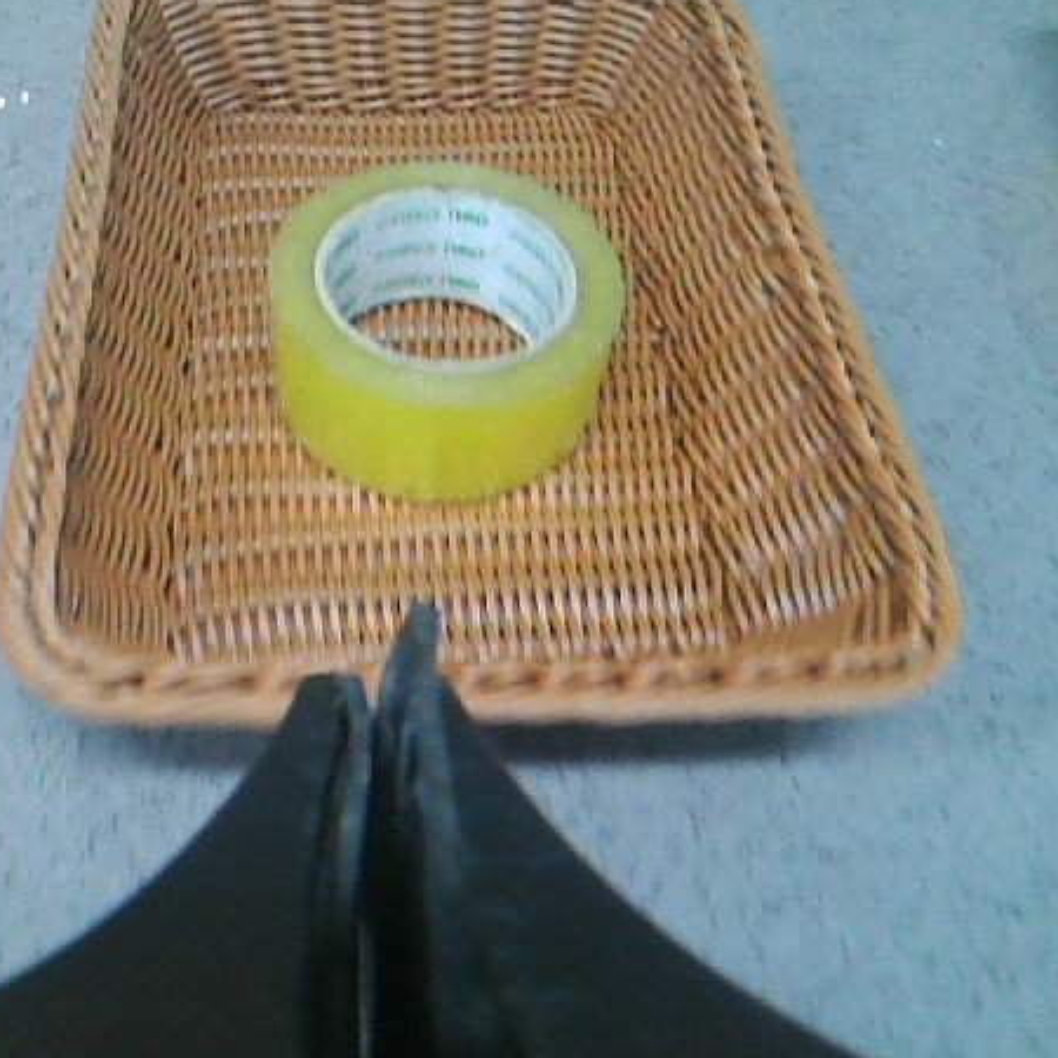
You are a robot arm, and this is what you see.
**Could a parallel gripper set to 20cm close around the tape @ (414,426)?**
yes

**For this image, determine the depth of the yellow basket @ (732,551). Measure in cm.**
about 35.8cm

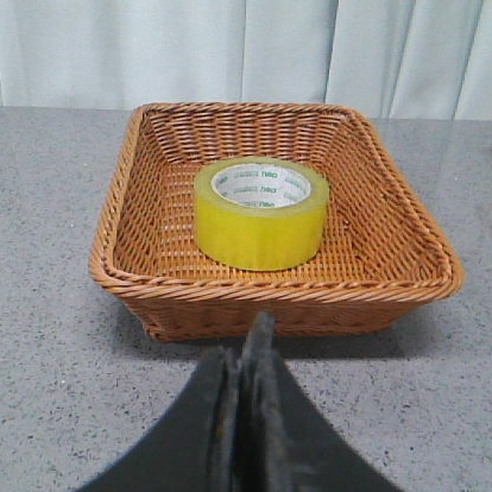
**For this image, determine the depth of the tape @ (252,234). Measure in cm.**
about 44.3cm

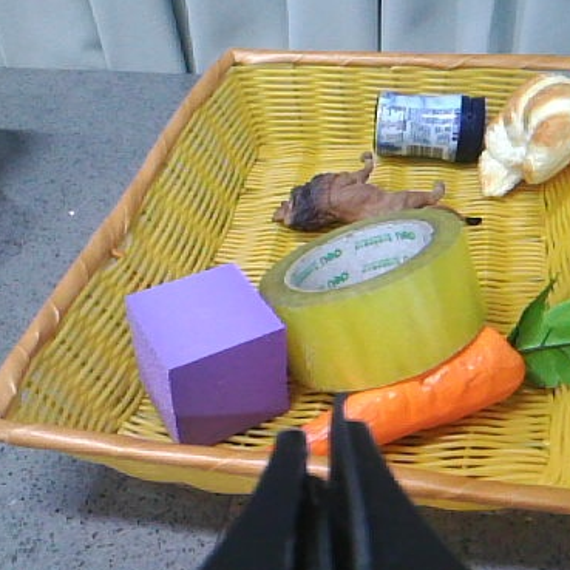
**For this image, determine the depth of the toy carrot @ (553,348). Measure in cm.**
about 38.1cm

